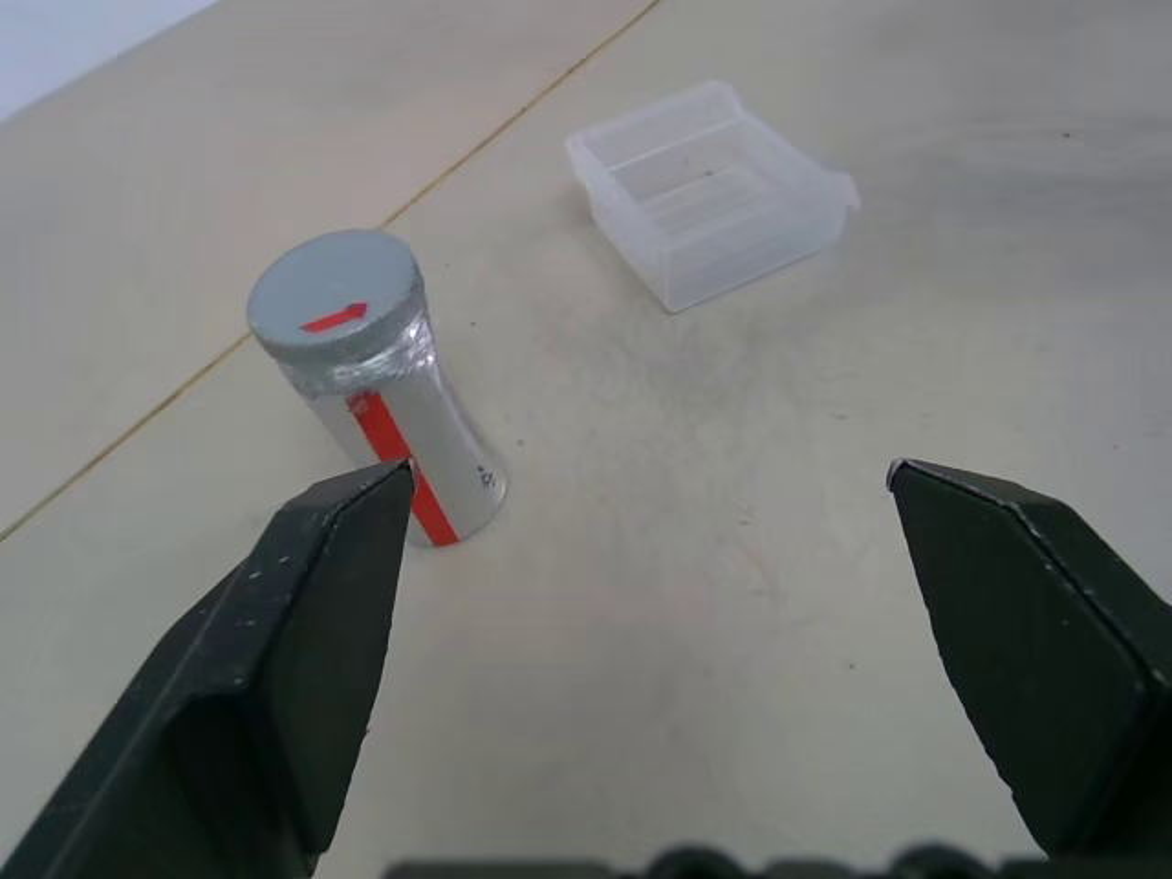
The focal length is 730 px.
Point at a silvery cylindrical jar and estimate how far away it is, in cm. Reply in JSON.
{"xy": [339, 306], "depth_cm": 19.2}
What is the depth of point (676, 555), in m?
0.246
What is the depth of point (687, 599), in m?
0.236
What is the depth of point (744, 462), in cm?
26.5
